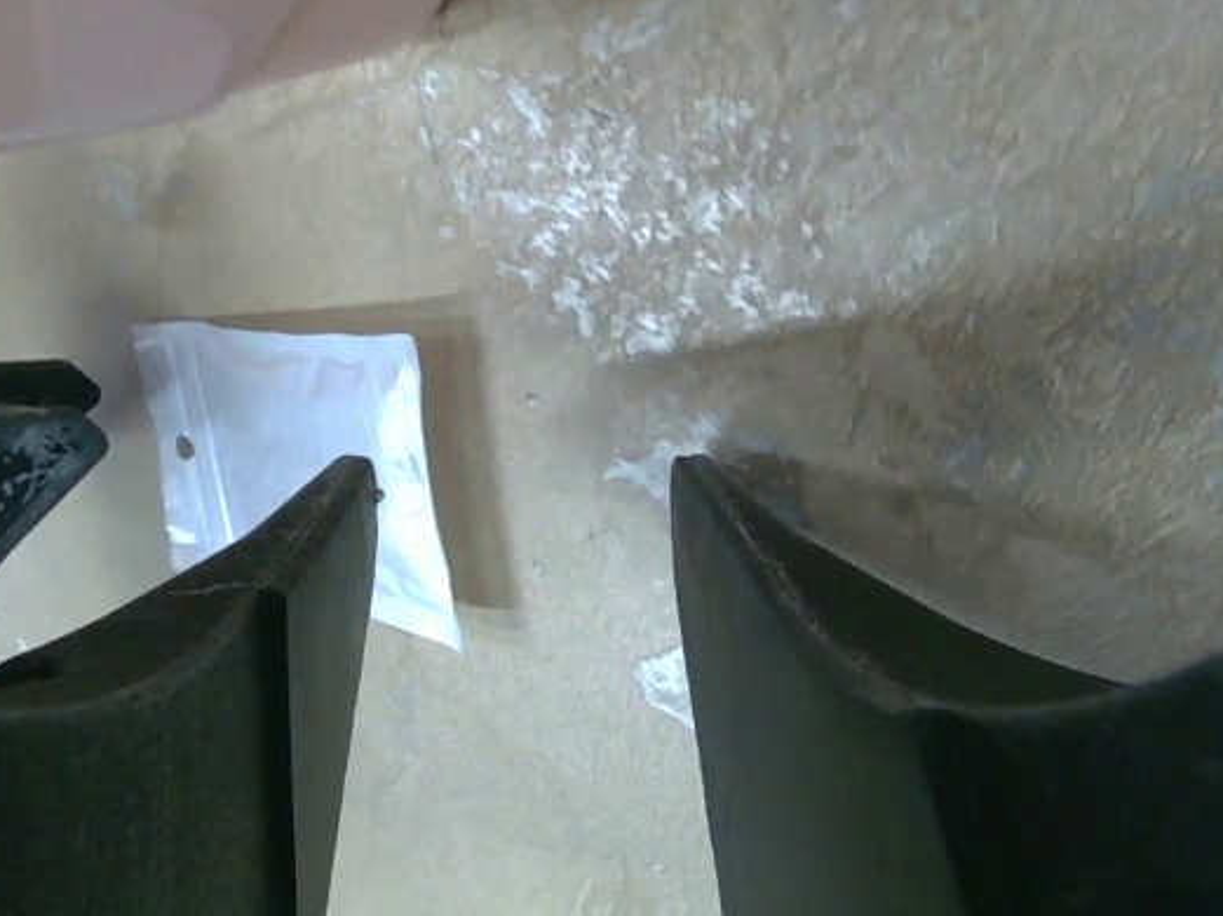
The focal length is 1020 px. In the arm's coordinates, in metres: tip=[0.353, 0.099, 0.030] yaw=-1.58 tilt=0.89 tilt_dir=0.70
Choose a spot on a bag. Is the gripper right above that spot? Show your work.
Bag: at (282, 447)
Spot straight below the gripper: (598, 438)
Gap right in the picture ≈ -0.079 m
Gap up in the picture ≈ -0.019 m
Picture right, in the arm's axes = (cos(yaw), sin(yaw)) = (cos(-1.58), sin(-1.58)) = (-0.009, -1.000)
Picture up, in the arm's axes = (-sin(yaw), cos(yaw)) = (1.000, -0.009)
Move = gap right × picture right + gap up × picture up = -0.079 × (-0.009, -1.000) + (-0.019) × (1.000, -0.009) = (-0.018, 0.079) m
Goal = tip + move = (0.353, 0.099) + (-0.018, 0.079) = (0.335, 0.178) m
Distance to move = √((-0.018)² + 0.079²) = 0.081 m
Lined up (within 0.02 m)? 0.081 ≥ 0.02, so no
